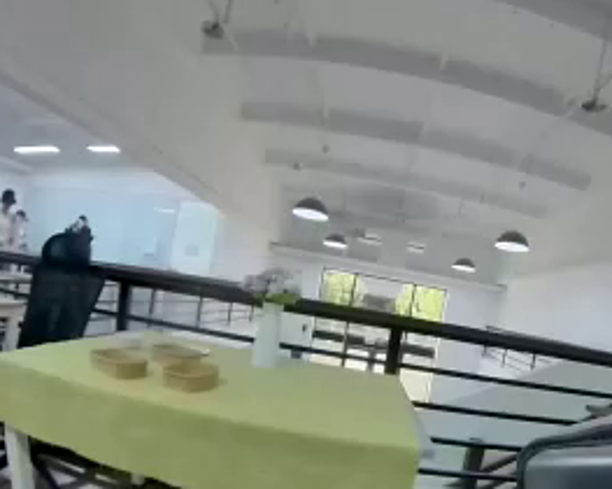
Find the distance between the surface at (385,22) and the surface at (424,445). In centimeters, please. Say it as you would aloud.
Three hundred seventy-two centimetres.

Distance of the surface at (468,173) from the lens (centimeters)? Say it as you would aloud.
Four hundred ninety-nine centimetres.

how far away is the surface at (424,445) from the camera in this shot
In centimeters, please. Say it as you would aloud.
Sixty-six centimetres.

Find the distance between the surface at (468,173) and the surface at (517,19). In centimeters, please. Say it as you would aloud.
Two hundred seventy-six centimetres.

